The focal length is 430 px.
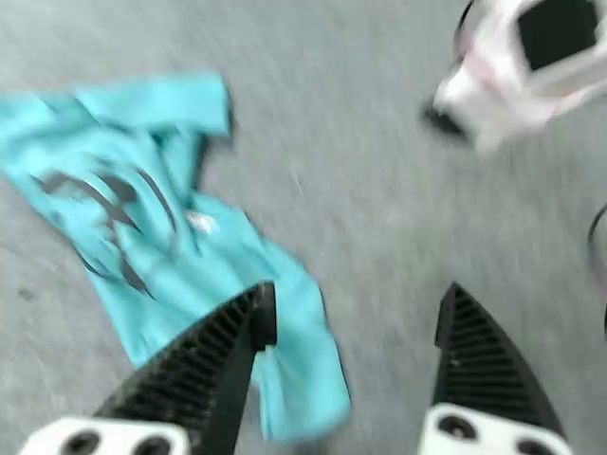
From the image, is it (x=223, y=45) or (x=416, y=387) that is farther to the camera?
(x=223, y=45)

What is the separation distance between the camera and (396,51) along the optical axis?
1.417 feet

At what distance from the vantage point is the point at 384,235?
348mm

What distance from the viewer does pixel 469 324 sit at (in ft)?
0.350

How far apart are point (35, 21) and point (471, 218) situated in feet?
1.504

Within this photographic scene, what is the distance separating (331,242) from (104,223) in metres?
0.171

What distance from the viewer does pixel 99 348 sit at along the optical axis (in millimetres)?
302

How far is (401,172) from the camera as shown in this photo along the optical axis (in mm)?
374

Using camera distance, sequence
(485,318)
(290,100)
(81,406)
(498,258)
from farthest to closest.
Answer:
(290,100)
(498,258)
(81,406)
(485,318)

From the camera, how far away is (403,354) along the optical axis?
309 mm

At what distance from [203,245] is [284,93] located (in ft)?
0.551

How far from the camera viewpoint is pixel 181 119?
370mm

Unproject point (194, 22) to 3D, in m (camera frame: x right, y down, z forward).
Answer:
(-0.099, -0.202, 0.439)

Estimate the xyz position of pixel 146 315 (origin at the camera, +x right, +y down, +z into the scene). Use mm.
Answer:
(-104, 67, 309)

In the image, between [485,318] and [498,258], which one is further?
[498,258]

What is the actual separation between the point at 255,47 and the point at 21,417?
36.3 cm

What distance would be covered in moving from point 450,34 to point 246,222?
11.63 inches

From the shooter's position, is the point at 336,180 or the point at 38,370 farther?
the point at 336,180

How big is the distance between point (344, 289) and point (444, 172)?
0.140 metres

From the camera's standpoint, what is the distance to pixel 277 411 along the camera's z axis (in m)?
0.285

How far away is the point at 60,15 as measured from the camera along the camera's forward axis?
0.437 m

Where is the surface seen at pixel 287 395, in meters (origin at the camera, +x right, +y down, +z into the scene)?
(-0.003, 0.117, 0.292)

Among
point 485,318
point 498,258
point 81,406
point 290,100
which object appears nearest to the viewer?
point 485,318
